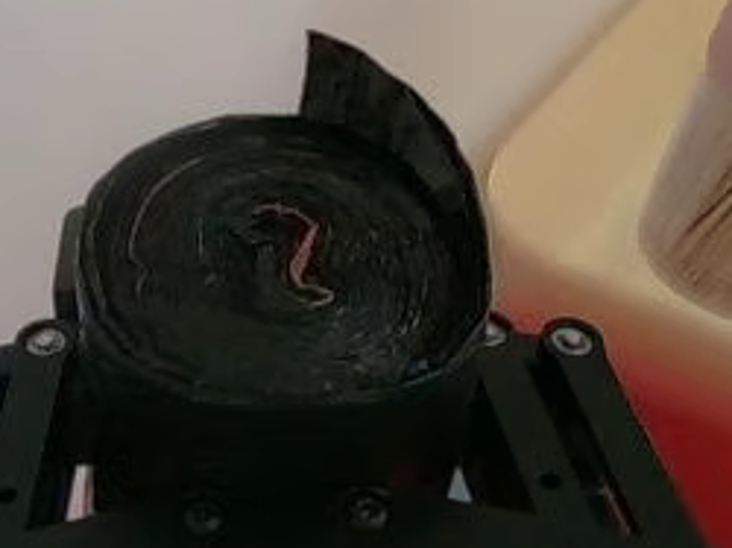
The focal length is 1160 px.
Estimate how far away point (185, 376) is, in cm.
13.2
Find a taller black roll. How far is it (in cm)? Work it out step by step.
Pixel: (282, 271)
Opposite edges: (76, 277), (485, 253)
Size in pixels = sqrt((485 - 76)^2 + (277 - 253)^2) = 410 px
Real size ≈ 5.1 cm
Distance = focal length * real size / size in pixels = 1160 * 5.1 / 410 = 14.4 cm
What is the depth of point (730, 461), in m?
0.34
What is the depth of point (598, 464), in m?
0.14
